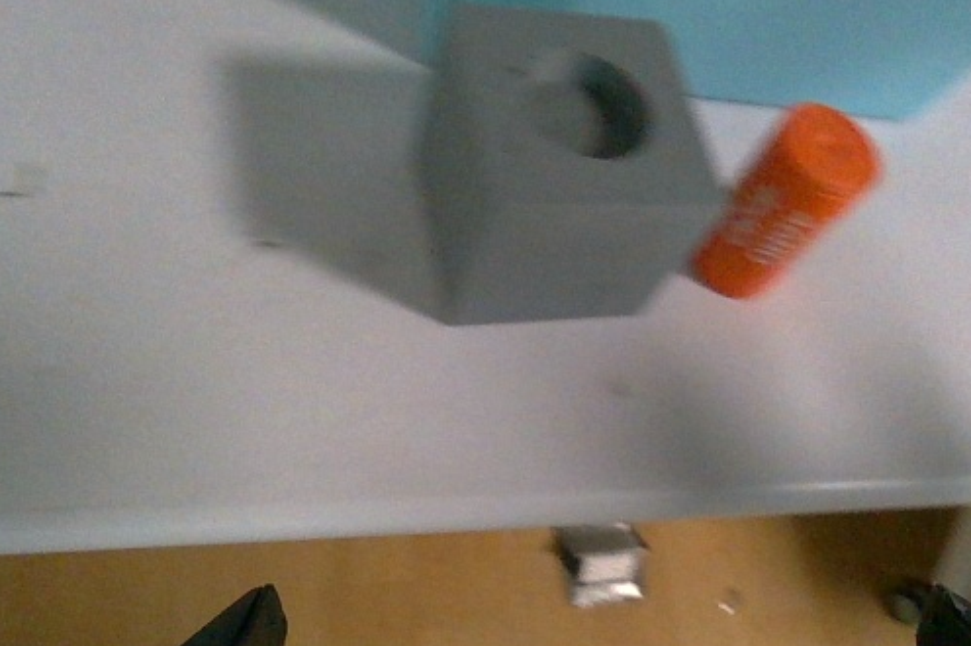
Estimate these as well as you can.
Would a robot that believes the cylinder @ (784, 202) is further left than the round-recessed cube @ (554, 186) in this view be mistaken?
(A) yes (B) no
(A) yes
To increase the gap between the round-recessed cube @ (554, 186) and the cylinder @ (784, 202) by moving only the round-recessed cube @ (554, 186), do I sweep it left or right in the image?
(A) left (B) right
(A) left
